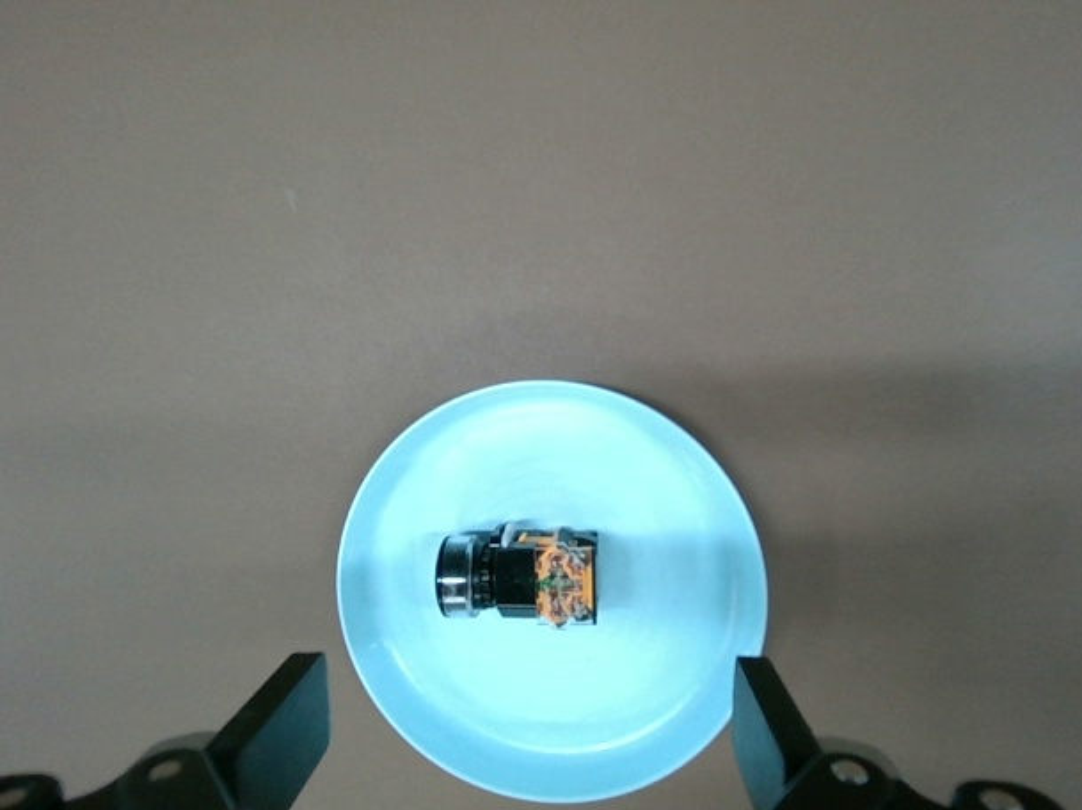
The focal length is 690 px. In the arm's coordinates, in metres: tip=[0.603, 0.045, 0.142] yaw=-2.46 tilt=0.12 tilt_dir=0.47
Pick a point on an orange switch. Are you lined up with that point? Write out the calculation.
Orange switch: pixel (535, 579)
Spot straight below the gripper: (583, 569)
Gap right in the picture: about -0.019 m
Gap up in the picture: about -0.005 m
Picture right, in the arm's axes = (cos(yaw), sin(yaw)) = (cos(-2.46), sin(-2.46)) = (-0.777, -0.630)
Picture up, in the arm's axes = (-sin(yaw), cos(yaw)) = (0.630, -0.777)
Move = gap right * picture right + gap up * picture up = -0.019 * (-0.777, -0.630) + (-0.005) * (0.630, -0.777) = (0.012, 0.016) m
New position = tip + move = (0.603, 0.045) + (0.012, 0.016) = (0.615, 0.061) m
Distance to move = sqrt(0.012^2 + 0.016^2) = 0.02000 m
Lined up (within 0.02 m)? 0.02000 >= 0.02, so no
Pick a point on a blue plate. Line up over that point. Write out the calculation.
Blue plate: pixel (711, 535)
Spot straight below the gripper: (583, 569)
Gap right in the picture: about 0.053 m
Gap up in the picture: about 0.010 m
Picture right, in the arm's axes = (cos(yaw), sin(yaw)) = (cos(-2.46), sin(-2.46)) = (-0.777, -0.630)
Picture up, in the arm's axes = (-sin(yaw), cos(yaw)) = (0.630, -0.777)
Move = gap right * picture right + gap up * picture up = 0.053 * (-0.777, -0.630) + 0.010 * (0.630, -0.777) = (-0.035, -0.041) m
New position = tip + move = (0.603, 0.045) + (-0.035, -0.041) = (0.568, 0.004) m
Distance to move = sqrt((-0.035)^2 + (-0.041)^2) = 0.054 m
Already lined up (within 0.02 m)? 0.054 >= 0.02, so no
